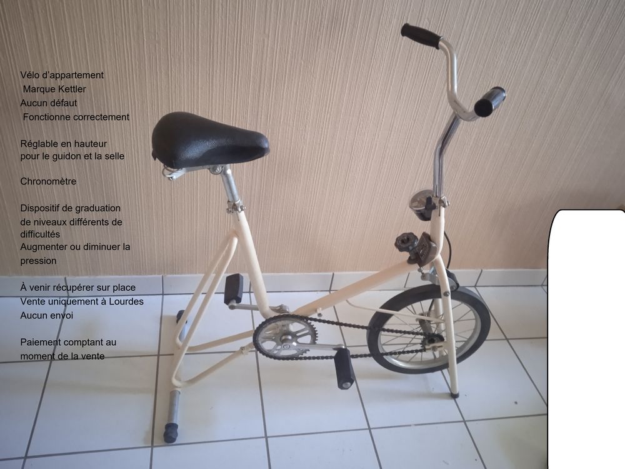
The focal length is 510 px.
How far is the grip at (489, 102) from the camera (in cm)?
87.0
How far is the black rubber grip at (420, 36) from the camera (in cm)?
113.8
